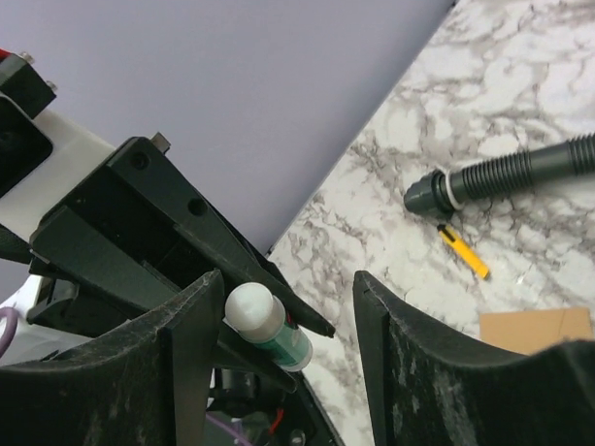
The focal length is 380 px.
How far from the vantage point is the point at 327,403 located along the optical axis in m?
0.562

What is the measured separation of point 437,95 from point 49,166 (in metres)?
0.620

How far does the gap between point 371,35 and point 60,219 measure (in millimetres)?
695

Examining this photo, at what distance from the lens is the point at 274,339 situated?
140 mm

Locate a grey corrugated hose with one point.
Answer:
[512,172]

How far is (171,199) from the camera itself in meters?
0.171

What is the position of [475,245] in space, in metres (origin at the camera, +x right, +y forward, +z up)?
(0.235, 0.498, -0.030)

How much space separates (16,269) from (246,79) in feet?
1.610

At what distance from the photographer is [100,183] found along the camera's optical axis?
17.2cm

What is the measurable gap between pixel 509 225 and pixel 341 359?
30.4 centimetres

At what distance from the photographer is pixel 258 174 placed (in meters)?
0.744

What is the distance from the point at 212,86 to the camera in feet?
2.069

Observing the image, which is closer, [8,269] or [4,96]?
[4,96]

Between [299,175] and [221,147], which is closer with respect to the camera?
[221,147]

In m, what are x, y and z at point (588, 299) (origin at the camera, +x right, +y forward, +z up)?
(0.307, 0.391, -0.080)

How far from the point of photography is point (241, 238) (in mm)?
203

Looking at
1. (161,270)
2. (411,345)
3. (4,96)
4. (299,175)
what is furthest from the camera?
(299,175)

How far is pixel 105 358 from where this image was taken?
2.73 inches
